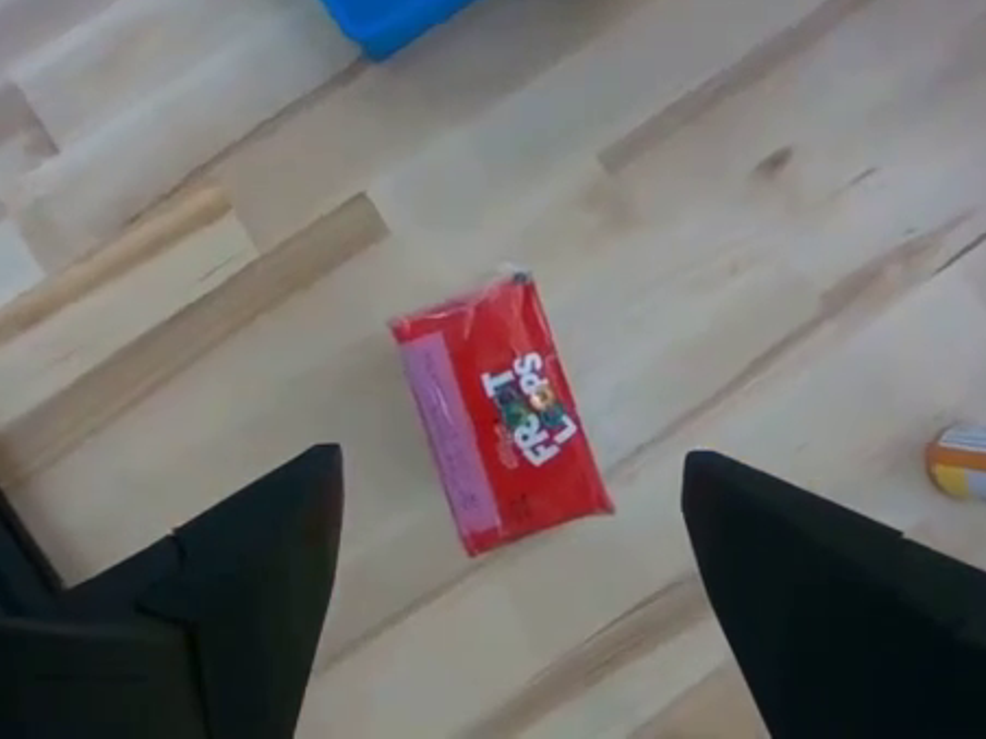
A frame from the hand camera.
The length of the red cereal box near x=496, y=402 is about 65 mm.
